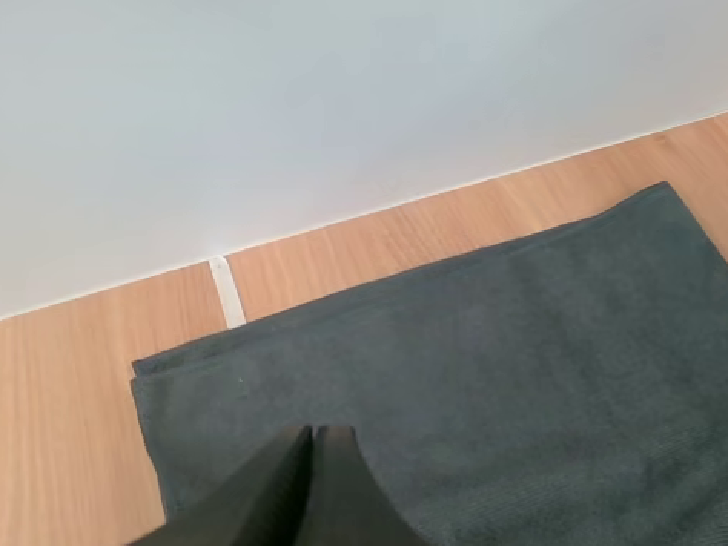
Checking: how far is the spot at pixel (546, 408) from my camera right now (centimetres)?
Roughly 34.2 cm from the viewpoint.
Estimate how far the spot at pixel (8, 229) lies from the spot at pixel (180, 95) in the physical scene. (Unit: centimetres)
Roughly 12.2 cm.
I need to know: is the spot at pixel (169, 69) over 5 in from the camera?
yes
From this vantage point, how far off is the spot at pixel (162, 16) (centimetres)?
Close to 23.9 cm.
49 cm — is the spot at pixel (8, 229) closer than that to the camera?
yes
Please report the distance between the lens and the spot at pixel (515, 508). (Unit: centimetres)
It's 31.6 cm away.
